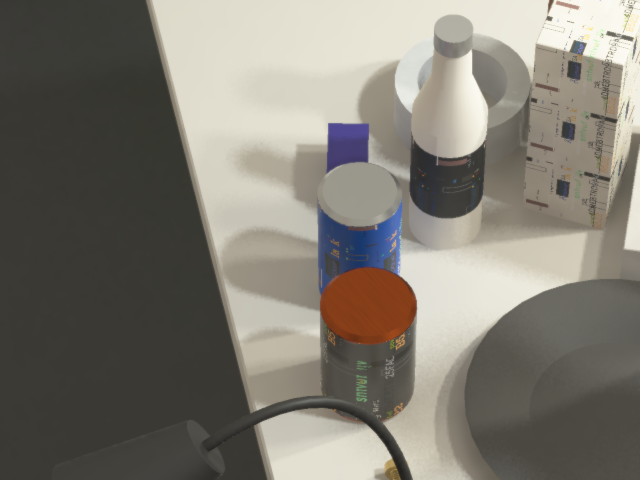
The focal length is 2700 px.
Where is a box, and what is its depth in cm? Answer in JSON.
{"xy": [582, 108], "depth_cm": 212.9}
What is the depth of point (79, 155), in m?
3.093
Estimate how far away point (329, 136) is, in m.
2.245
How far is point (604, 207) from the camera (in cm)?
220.9
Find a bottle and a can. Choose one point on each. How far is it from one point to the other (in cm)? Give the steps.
Bottle: pixel (448, 143), depth ≈ 211.7 cm
Can: pixel (368, 340), depth ≈ 202.6 cm
Difference in the image plane ≈ 16.4 cm
Depth difference = 211.7 − 202.6 = 9.1 cm
Straight-line distance = √(difference in the image plane² + depth difference²) = √(16.4² + 9.1²) = 18.8 cm
